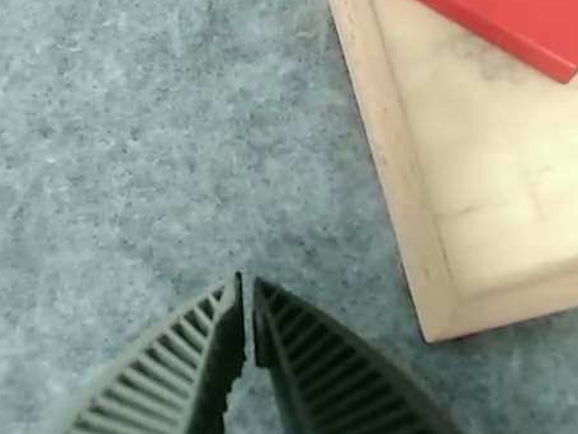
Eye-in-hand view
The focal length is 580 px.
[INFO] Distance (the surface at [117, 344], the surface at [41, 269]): 1in
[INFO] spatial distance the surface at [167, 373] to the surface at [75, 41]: 4in
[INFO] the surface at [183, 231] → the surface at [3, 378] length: 2in
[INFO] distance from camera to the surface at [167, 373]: 4in
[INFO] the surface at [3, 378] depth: 5in
